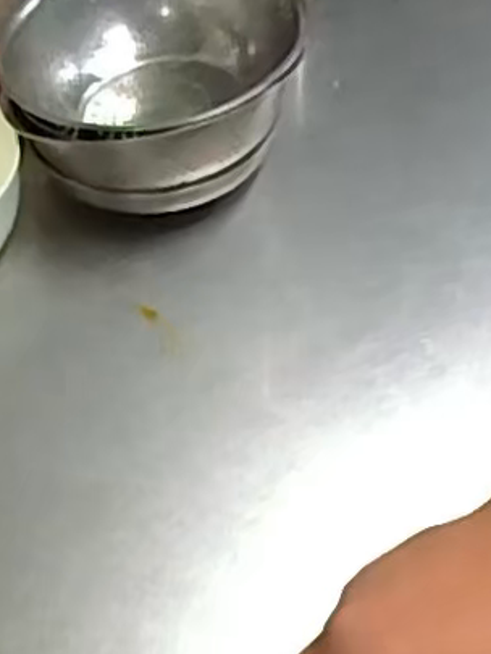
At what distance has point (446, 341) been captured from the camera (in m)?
0.718

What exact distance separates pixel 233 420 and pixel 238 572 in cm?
11.4

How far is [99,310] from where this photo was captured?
2.415ft

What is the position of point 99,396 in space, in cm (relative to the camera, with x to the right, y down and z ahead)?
(-10.3, 4.9, 68.0)

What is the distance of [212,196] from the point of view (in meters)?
0.765

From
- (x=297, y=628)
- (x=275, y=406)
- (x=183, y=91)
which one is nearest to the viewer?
(x=297, y=628)

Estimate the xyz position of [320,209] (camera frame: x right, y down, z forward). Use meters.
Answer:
(0.057, -0.091, 0.789)

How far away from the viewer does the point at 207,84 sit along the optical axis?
82.3cm

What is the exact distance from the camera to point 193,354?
0.705m

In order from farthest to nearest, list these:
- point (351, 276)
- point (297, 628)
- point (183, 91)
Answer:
point (183, 91)
point (351, 276)
point (297, 628)

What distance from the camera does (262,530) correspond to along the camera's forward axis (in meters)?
0.612

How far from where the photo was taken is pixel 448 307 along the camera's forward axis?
0.739 metres

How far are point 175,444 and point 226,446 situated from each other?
3.5cm

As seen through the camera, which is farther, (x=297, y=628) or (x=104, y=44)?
(x=104, y=44)

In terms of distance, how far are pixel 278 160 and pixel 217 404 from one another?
24.1 cm

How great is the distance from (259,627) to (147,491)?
0.118m

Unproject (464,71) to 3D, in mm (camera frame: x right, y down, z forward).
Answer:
(190, -221, 915)

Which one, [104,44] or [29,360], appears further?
[104,44]

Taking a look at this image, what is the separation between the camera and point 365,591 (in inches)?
15.43

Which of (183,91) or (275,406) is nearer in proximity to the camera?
(275,406)

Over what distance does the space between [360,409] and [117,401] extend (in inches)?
6.66

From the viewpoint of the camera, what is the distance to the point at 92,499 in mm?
626

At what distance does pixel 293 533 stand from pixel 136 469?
0.370ft
